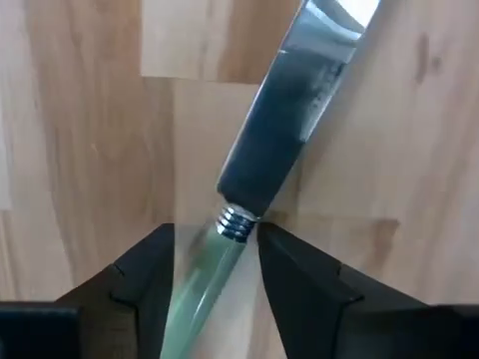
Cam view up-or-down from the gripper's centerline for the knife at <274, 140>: up
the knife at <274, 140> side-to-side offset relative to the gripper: 0.6 inches to the right
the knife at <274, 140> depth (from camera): 3.8 inches
